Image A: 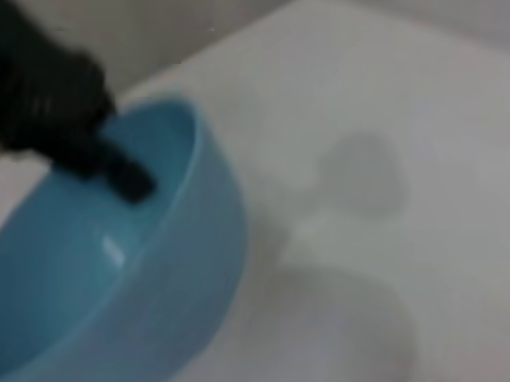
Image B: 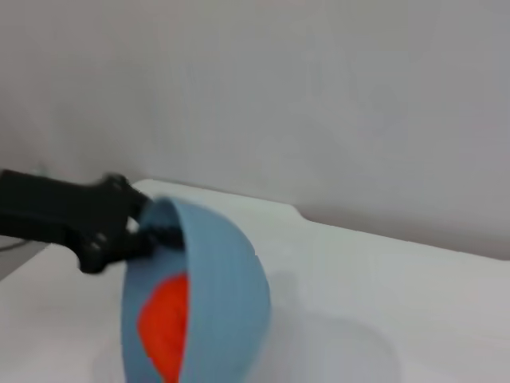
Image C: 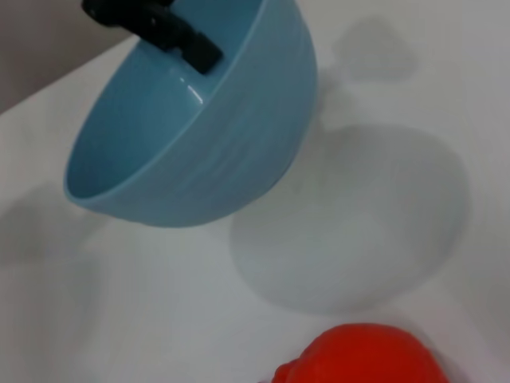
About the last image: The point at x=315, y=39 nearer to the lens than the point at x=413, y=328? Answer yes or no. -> No.
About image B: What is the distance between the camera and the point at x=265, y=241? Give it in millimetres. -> About 620 millimetres.
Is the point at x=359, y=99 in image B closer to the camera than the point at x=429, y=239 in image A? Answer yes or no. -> No.
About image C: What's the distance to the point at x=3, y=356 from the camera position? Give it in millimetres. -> About 369 millimetres.
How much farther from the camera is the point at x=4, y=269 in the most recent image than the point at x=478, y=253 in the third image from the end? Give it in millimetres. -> 63 millimetres.
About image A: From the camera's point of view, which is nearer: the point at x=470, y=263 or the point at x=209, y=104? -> The point at x=470, y=263.
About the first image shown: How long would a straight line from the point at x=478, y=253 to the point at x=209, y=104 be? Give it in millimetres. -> About 305 millimetres.
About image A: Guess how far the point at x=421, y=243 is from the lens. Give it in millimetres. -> About 383 millimetres.
